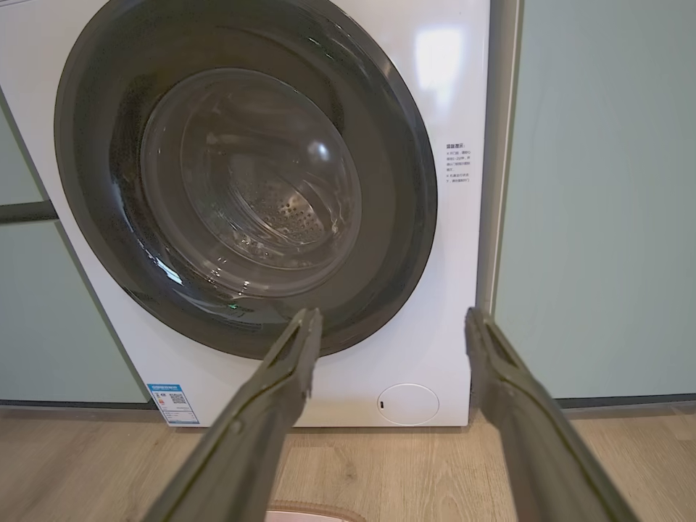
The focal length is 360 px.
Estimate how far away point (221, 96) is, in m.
0.451
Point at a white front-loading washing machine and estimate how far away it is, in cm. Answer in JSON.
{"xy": [254, 129], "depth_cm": 47.3}
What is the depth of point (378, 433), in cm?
71.1
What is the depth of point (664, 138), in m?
0.470
